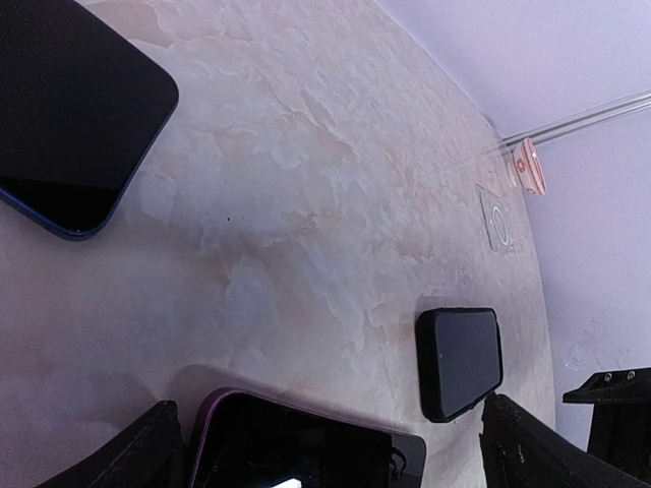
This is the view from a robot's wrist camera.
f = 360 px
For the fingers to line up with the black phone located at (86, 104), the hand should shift 76 mm to the left.
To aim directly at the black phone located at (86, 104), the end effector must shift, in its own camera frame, up.
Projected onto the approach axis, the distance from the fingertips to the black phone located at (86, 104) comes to 37 mm.
